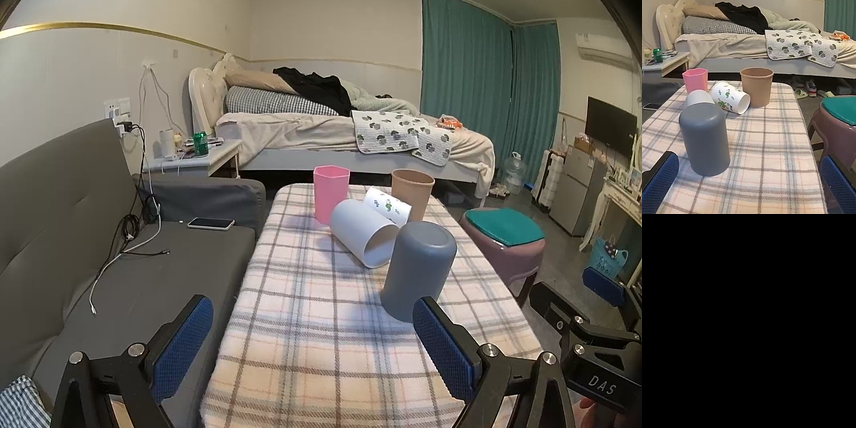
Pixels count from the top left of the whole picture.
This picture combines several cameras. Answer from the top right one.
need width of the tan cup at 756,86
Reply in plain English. 7.5 centimeters or so.
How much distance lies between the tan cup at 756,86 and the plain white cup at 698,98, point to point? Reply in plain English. It's about 14.9 centimeters.
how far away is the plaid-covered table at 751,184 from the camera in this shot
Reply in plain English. Looks like 23.8 centimeters.
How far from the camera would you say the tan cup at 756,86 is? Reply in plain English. The camera is 42.5 centimeters from the tan cup at 756,86.
